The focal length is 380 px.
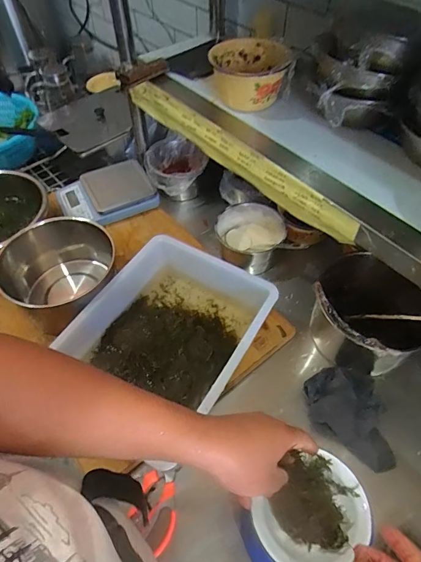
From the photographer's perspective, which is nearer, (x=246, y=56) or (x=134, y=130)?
(x=246, y=56)

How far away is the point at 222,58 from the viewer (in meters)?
0.74

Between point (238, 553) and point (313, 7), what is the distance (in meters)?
0.98

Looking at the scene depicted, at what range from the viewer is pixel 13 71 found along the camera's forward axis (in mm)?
1495

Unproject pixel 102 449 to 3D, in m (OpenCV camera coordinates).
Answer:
(-0.096, 0.150, 0.338)

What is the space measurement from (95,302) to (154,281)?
133 mm

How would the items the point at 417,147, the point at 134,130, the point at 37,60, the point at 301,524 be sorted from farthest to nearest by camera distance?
the point at 37,60 → the point at 134,130 → the point at 417,147 → the point at 301,524

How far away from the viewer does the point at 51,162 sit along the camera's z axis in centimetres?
114.4

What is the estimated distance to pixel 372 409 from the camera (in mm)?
638

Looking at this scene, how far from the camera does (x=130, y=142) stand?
105.3cm

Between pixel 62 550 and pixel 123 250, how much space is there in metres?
0.70

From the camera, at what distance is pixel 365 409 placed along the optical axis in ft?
2.10

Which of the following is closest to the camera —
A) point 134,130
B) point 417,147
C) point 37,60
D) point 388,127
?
point 417,147

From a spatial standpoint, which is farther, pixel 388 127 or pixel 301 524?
pixel 388 127

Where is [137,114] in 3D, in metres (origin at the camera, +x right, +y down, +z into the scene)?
(-0.186, -0.423, 0.964)

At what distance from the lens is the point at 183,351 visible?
2.223ft

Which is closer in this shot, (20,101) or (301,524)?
(301,524)

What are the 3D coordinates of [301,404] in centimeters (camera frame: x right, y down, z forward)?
(16.4, 22.3, 68.2)

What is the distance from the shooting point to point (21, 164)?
3.802 ft

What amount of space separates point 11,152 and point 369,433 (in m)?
1.19

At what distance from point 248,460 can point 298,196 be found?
410mm

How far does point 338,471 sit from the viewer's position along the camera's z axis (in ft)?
1.56

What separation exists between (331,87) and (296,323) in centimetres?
43.5
